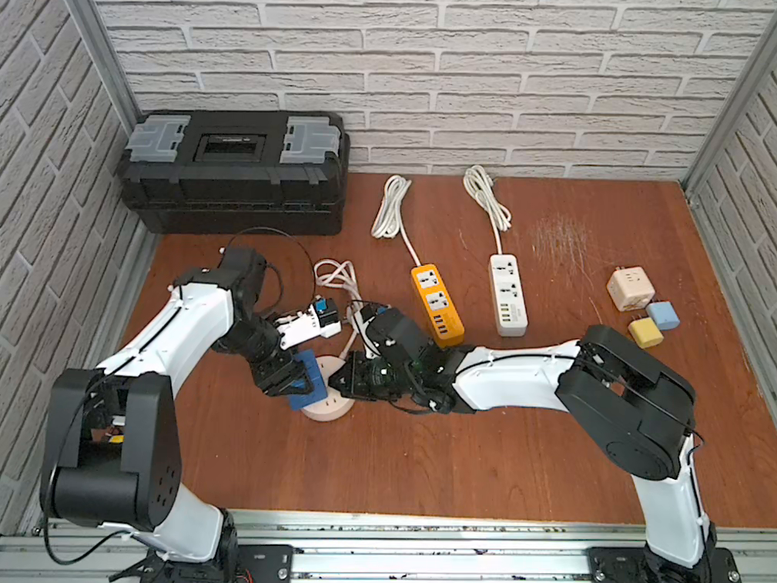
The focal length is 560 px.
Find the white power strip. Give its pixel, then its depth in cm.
(513, 319), 98.1 cm
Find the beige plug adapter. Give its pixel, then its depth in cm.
(631, 288), 99.7 cm
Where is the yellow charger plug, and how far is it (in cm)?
(645, 333), 97.6 cm
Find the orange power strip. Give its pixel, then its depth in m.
(444, 316), 0.981 m
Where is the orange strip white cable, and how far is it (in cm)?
(387, 224), 110.1 cm
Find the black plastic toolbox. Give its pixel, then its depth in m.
(254, 173), 1.006 m
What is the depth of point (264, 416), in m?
0.894
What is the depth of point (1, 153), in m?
0.766
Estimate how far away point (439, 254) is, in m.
1.110
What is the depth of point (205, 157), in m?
1.027
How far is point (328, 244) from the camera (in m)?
1.122
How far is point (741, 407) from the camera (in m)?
0.915
